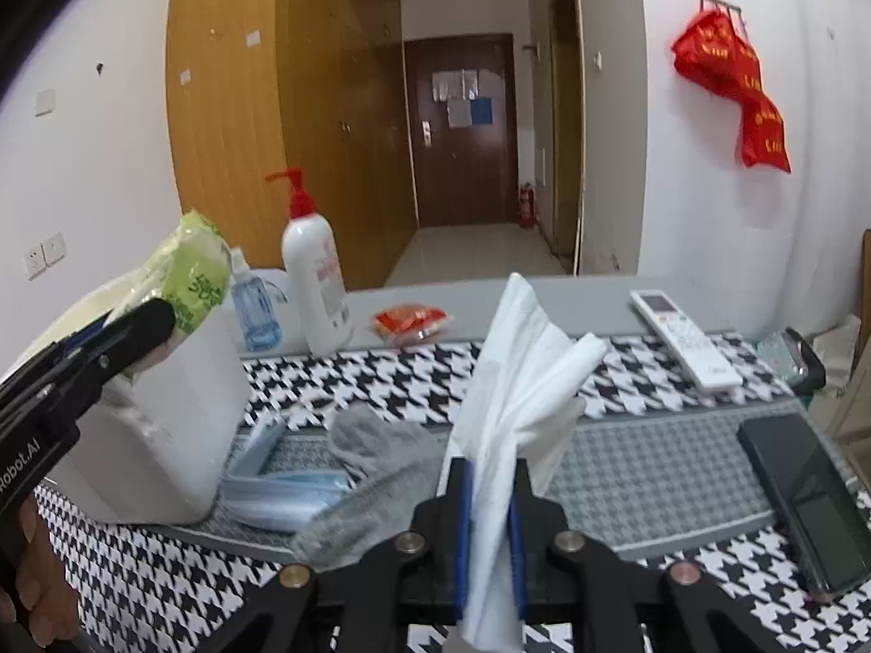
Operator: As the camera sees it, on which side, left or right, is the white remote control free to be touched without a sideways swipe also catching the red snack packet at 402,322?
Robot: Right.
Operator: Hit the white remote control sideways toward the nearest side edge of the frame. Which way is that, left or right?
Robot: Right.
